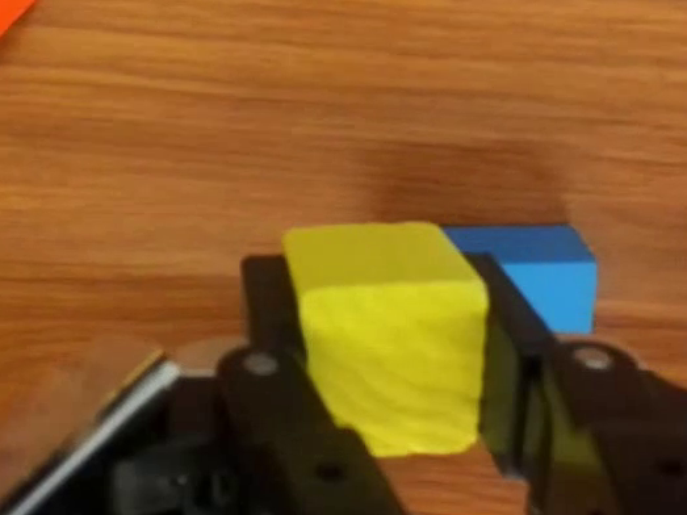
> what is distance of point (153, 30) to the camera
In cm, please.
28.5
> Where in the image can you see the wooden-looking yellow cube?
(388, 300)
> How far into the scene is point (86, 384), counting from the camera (cm)?
11.7
> For the log: distance between the wooden-looking blue rectangular block at pixel (551, 269) and point (522, 227) (cm)?
2.5
